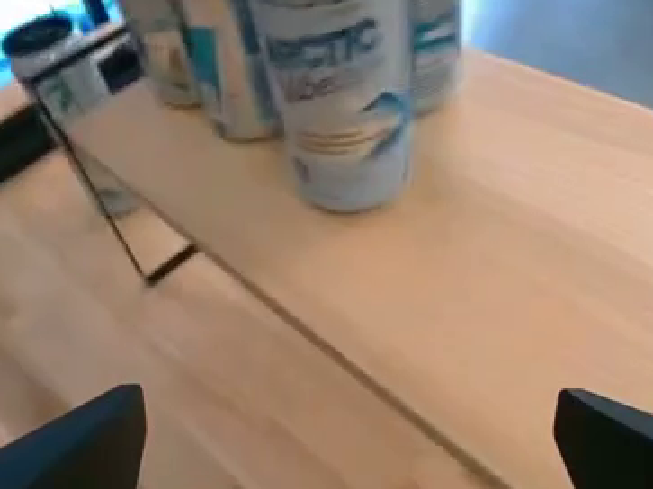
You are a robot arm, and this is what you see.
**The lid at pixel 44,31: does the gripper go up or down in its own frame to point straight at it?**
up

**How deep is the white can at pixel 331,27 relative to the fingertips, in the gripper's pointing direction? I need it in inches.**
5.5

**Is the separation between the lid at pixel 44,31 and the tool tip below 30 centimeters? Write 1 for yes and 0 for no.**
0

